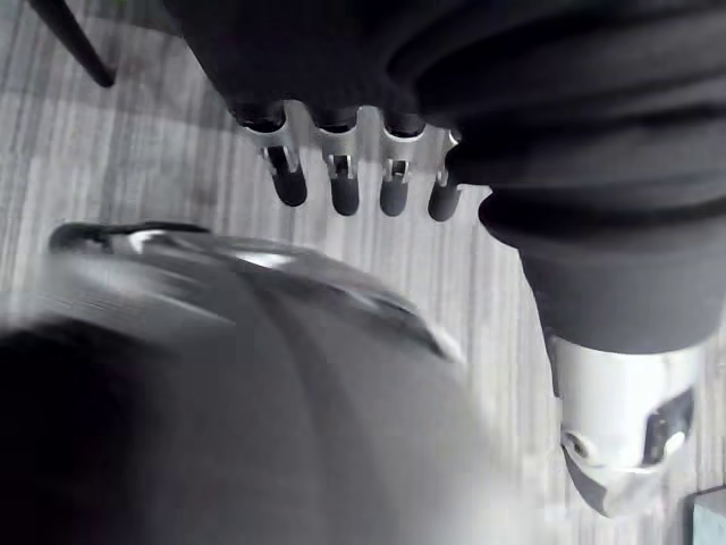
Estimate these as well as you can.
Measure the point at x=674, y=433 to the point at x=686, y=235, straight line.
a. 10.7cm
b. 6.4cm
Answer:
a
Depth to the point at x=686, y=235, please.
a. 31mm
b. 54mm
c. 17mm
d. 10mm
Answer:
b
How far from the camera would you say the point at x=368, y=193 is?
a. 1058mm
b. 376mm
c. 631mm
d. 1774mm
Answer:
c
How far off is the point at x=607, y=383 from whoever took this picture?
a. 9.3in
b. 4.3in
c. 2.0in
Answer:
b
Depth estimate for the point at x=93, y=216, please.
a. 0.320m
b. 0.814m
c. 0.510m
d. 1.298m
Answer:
c
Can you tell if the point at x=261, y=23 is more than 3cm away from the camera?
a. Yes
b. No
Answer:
a
